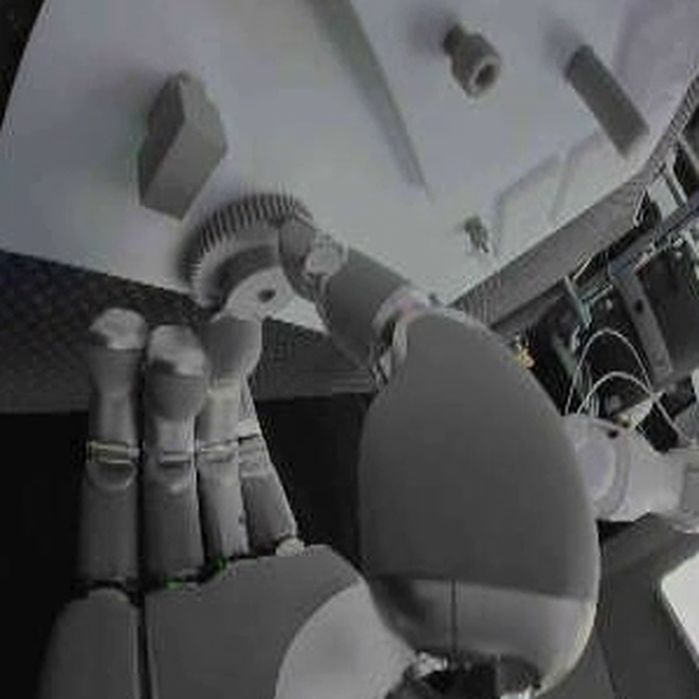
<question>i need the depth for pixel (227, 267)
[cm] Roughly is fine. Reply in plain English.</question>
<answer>12 cm from the camera.</answer>
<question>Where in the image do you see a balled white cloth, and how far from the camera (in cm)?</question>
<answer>The camera can't see the balled white cloth from here.</answer>
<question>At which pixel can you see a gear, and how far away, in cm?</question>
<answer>(237, 246), 11 cm</answer>
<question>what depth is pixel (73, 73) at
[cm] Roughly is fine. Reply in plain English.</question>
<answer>The camera is 4 cm from pixel (73, 73).</answer>
